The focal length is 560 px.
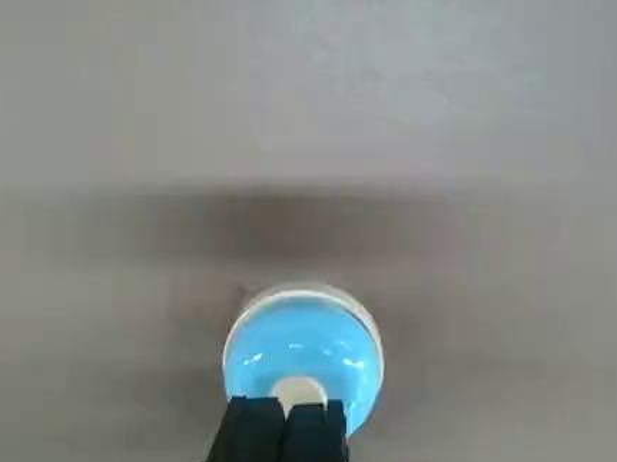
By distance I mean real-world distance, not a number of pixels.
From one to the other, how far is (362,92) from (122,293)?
0.123m

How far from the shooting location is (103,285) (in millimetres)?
223

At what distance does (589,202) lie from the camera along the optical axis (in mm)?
208

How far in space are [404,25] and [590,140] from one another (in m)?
0.081

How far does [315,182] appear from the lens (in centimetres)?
21.2

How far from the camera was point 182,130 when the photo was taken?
0.211 metres

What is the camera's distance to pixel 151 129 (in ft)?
0.693

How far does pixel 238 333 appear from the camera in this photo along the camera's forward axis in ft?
0.674

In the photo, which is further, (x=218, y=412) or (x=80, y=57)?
(x=218, y=412)

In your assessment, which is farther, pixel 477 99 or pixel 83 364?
pixel 83 364

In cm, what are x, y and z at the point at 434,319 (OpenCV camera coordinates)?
(5.0, 3.6, 21.9)

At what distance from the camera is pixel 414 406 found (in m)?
0.226

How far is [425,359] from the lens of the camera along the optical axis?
0.728 feet

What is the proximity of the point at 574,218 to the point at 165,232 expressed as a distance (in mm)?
158

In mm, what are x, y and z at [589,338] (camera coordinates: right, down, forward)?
(113, 43, 217)

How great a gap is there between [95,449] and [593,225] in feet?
0.739

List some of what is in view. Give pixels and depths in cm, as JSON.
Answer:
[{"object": "small round light-blue bell", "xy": [302, 348], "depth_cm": 19.5}]
